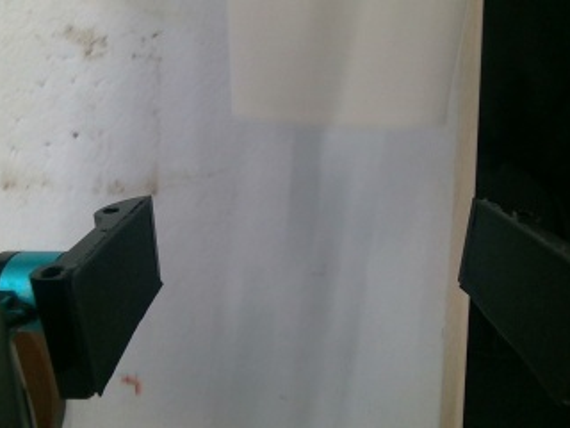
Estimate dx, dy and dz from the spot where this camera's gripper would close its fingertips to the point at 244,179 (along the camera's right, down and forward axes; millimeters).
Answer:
(-25, -24, 67)

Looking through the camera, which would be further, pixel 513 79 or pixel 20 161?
pixel 513 79

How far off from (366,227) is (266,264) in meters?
0.050

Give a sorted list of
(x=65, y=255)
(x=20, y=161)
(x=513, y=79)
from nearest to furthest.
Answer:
(x=65, y=255)
(x=20, y=161)
(x=513, y=79)

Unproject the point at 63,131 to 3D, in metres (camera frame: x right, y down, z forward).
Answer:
(-0.104, -0.039, 0.178)

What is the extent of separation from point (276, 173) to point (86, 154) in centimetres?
9.0

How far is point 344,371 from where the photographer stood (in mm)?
183

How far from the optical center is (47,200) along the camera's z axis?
0.585 ft

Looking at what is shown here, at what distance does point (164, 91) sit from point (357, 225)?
4.31 inches

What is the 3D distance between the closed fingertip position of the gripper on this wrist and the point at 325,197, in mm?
71

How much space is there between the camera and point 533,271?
81mm

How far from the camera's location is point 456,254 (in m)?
0.183

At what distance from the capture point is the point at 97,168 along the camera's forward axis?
0.179 m

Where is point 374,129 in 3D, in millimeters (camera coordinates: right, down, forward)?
(42, -40, 182)

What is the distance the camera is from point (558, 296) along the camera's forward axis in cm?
7.5

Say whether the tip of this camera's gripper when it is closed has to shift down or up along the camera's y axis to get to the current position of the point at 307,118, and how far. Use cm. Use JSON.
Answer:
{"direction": "up", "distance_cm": 5.2}

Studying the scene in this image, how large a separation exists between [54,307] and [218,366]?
128 millimetres

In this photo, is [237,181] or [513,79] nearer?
[237,181]

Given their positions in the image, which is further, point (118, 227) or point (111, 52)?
point (111, 52)

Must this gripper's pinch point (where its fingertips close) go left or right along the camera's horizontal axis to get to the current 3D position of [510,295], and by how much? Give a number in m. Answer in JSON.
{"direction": "right", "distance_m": 0.044}

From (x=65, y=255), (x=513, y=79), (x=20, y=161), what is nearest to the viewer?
(x=65, y=255)

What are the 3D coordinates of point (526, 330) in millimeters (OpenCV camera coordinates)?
(51, 25, 83)

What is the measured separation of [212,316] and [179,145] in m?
0.082

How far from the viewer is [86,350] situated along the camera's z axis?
6.9 cm

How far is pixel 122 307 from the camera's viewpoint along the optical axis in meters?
0.085

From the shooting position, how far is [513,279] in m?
0.087

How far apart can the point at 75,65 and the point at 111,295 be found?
5.70 inches
